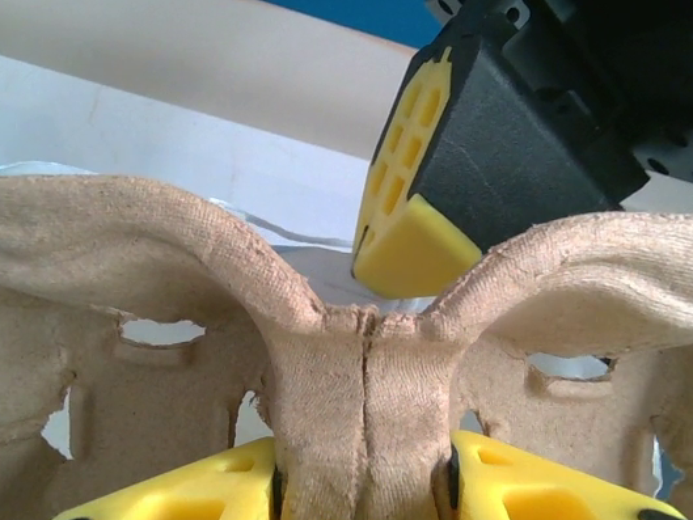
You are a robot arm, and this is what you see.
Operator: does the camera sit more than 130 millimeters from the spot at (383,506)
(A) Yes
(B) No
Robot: (B)
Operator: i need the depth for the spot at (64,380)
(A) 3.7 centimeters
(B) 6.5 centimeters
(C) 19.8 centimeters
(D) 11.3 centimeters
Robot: (D)
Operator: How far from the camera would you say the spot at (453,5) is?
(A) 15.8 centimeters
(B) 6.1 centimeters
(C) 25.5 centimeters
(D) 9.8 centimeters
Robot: (A)
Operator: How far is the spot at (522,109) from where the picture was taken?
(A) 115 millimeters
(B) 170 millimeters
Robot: (A)
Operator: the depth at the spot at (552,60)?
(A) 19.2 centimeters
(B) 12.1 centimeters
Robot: (B)
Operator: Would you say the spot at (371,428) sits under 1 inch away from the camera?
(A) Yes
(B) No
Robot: (B)
